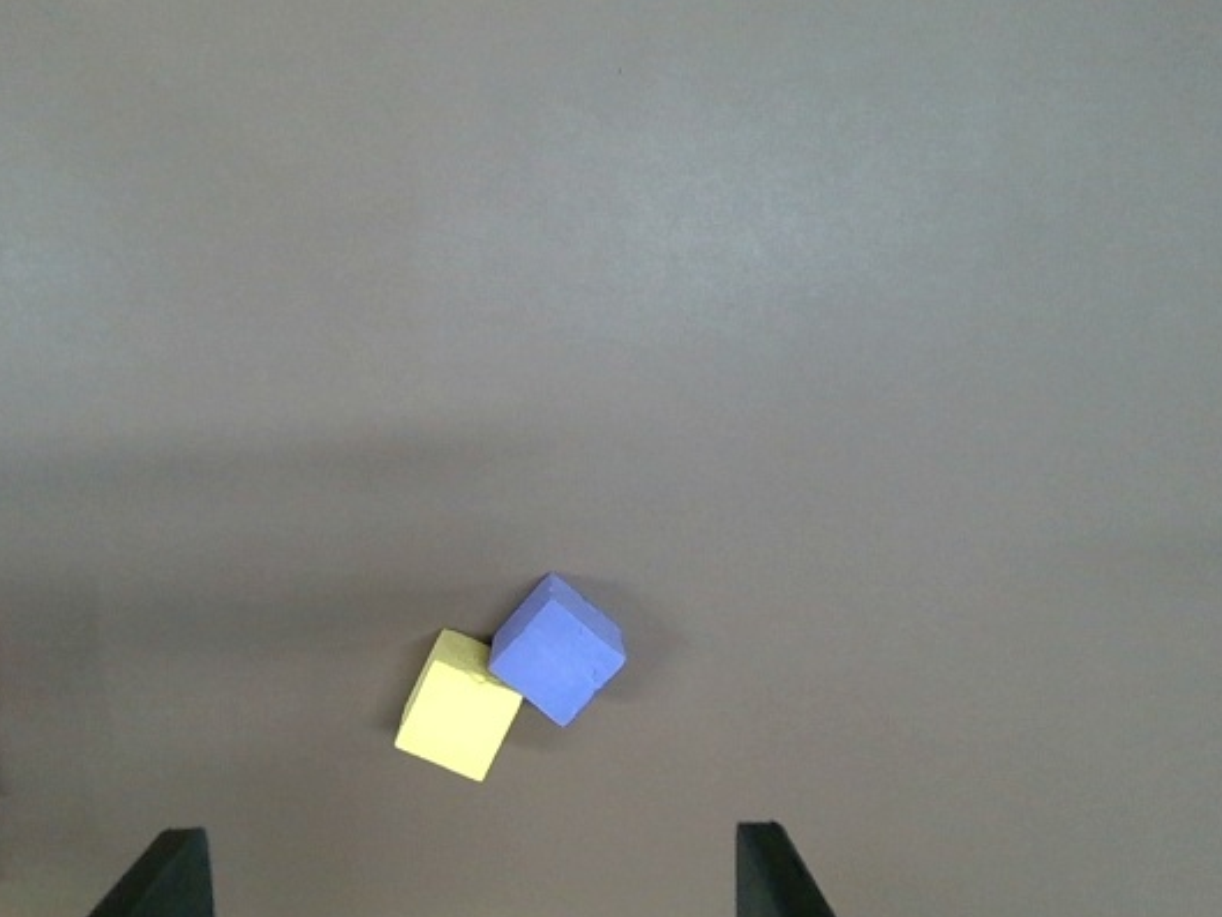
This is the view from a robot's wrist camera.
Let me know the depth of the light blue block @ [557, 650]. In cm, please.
52.9 cm
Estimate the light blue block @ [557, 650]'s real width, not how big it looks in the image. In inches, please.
2.8 in
